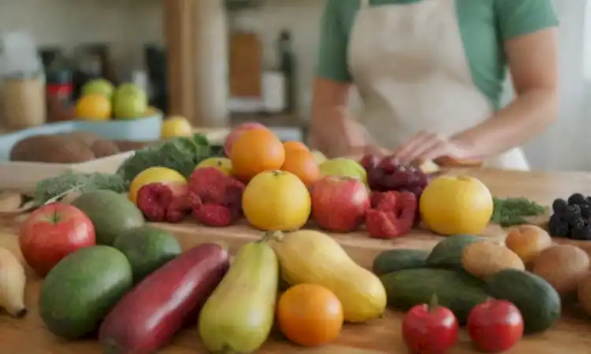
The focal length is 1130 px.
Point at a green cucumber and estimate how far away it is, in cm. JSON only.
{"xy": [436, 285], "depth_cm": 137.7}
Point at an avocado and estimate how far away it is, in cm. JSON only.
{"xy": [83, 290], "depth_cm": 131.8}
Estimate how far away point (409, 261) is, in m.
1.457
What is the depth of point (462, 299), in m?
1.355
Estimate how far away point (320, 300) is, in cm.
130.5
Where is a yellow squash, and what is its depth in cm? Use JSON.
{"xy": [330, 272], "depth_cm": 137.1}
